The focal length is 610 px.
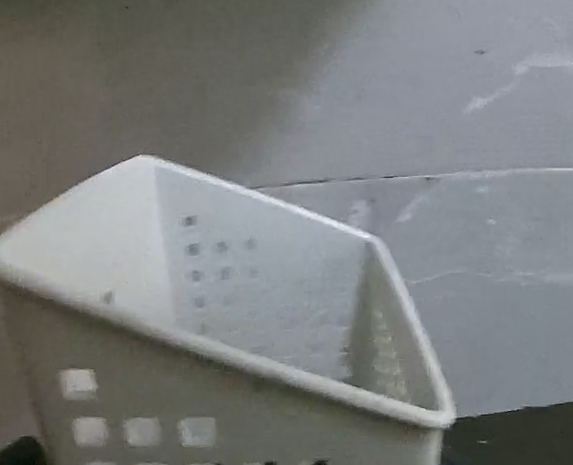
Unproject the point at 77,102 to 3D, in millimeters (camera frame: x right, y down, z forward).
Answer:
(-100, -65, 281)

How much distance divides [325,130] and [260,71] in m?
0.042

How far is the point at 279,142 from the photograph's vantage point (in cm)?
29.2

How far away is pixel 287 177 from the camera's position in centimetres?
29.7

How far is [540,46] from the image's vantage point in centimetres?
28.6

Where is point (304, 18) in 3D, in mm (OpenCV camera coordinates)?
(10, -102, 278)

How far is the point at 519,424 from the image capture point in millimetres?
321

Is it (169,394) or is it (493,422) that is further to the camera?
(493,422)

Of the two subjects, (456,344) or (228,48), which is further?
(456,344)

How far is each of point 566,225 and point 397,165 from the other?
0.338 feet

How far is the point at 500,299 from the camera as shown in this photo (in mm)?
319

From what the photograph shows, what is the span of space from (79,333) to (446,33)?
24.9 centimetres

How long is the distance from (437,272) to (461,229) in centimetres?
2.6

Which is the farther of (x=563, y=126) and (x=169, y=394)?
(x=563, y=126)

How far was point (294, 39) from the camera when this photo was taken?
280 millimetres

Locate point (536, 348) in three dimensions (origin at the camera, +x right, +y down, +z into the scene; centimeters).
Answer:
(14.6, 6.3, 32.8)

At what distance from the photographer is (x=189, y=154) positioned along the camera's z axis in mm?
291

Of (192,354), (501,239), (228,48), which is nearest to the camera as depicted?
(192,354)

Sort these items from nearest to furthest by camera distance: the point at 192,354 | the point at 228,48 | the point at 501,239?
the point at 192,354 → the point at 228,48 → the point at 501,239

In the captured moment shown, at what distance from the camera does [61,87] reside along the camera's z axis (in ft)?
0.912

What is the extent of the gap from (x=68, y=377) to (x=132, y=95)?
21.1 cm

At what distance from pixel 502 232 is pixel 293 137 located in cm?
12.0

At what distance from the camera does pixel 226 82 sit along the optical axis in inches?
11.15
